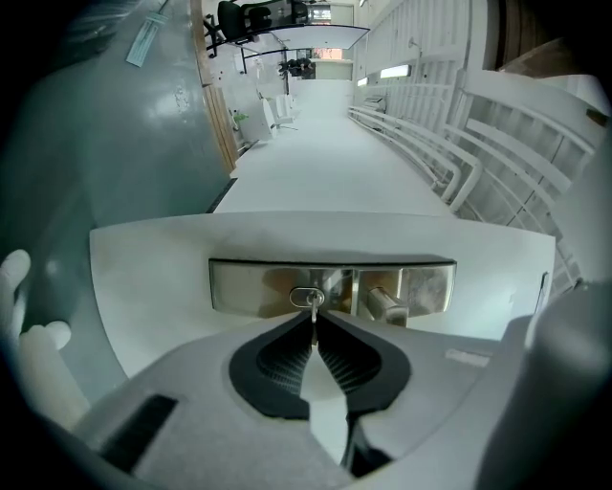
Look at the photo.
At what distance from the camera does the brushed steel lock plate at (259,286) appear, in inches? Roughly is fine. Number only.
6
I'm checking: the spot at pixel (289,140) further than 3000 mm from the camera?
no
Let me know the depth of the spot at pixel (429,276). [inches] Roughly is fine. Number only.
5
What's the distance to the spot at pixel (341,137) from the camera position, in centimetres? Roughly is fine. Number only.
234
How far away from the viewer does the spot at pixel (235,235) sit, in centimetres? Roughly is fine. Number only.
15
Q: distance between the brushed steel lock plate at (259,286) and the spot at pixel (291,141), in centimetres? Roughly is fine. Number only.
275
